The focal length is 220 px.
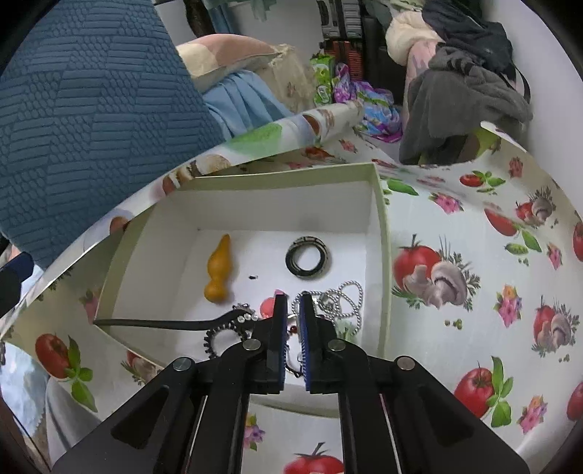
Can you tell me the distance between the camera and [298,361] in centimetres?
19.7

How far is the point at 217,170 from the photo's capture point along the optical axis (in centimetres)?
22.3

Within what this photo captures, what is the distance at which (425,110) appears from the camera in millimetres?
505

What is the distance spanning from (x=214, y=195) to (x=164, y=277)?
122 mm

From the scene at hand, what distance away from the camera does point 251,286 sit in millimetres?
254

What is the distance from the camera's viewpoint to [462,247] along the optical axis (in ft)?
0.720

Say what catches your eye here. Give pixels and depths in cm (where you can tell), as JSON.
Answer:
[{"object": "blue textured cushion", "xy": [91, 109]}, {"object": "long handle", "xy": [176, 325], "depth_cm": 19.1}, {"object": "silver bead chain", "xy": [345, 299]}, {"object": "shallow white box", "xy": [382, 226], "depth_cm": 14.8}, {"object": "table", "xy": [473, 291], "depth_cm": 19.2}]

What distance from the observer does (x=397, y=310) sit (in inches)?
8.05

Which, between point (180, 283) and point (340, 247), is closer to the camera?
point (340, 247)

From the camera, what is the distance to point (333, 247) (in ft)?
0.824

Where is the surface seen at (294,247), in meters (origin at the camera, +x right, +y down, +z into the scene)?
(0.006, 0.004, 0.257)

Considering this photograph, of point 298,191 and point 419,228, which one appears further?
point 419,228

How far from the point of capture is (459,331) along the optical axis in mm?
176

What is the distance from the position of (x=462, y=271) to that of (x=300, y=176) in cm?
21.6

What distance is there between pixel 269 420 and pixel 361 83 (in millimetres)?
1512

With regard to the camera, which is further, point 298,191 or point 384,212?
point 298,191

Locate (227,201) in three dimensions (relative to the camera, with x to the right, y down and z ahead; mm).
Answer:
(-67, -45, 231)

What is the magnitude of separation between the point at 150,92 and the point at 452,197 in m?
0.456
